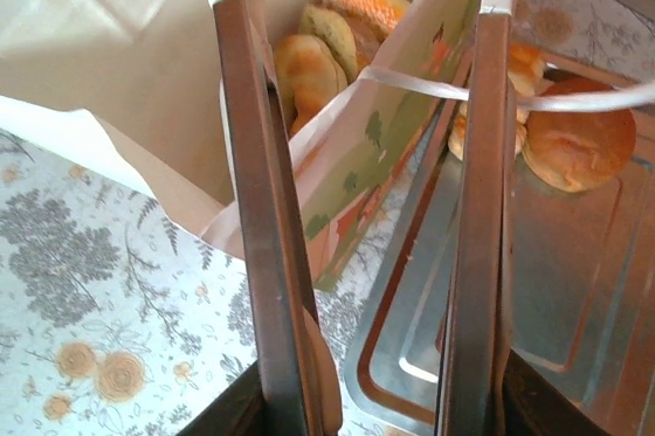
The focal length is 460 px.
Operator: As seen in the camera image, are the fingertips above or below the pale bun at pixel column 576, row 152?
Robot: Below.
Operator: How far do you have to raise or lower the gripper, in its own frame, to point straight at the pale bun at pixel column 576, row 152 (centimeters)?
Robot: 5.0 cm down.
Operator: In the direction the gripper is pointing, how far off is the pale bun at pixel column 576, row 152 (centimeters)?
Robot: 27.2 cm.
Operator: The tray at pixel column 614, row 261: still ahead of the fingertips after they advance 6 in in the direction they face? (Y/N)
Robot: Y.
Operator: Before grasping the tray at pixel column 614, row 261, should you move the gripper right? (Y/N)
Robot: Y.
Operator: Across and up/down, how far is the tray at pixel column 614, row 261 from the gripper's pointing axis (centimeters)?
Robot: 20.1 cm right, 14.2 cm down.
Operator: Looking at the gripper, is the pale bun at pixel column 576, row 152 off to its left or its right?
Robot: Right.
